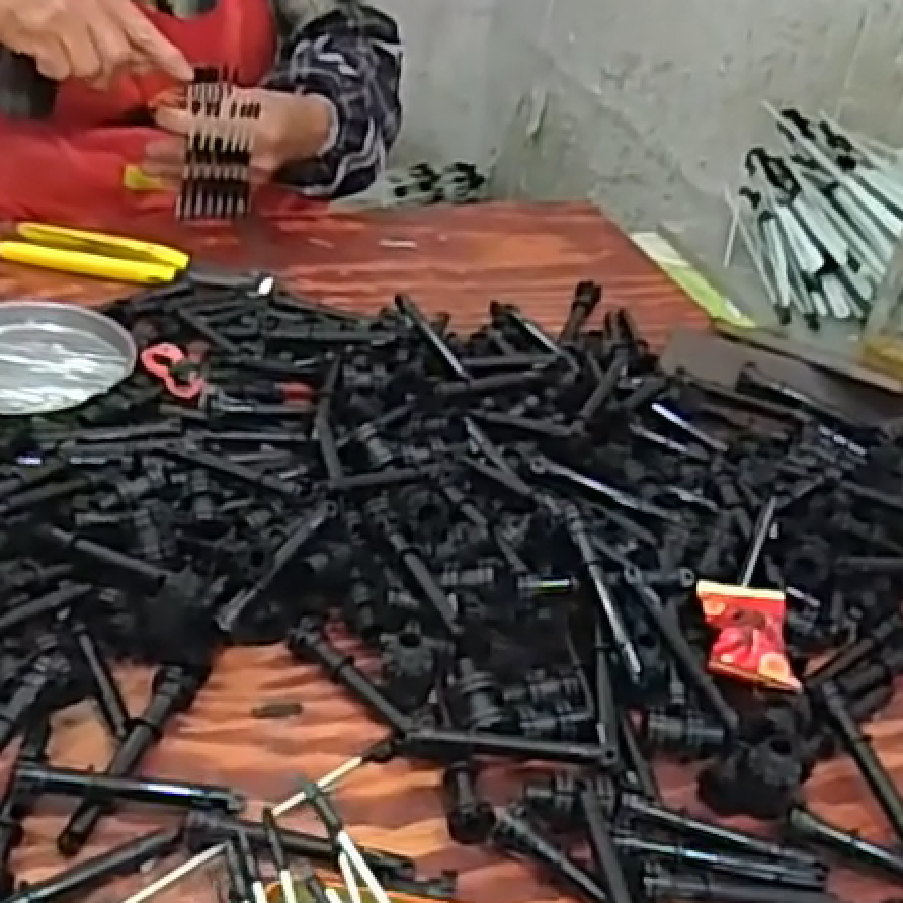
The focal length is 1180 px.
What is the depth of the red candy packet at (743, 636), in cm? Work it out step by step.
Edges: (753, 587), (753, 685)
Physical size ≈ 4.9 cm
Size in pixels = 685 − 587 = 98 px
Depth = focal length × physical size ÷ size in pixels = 1180 × 4.9 ÷ 98 = 59.0 cm
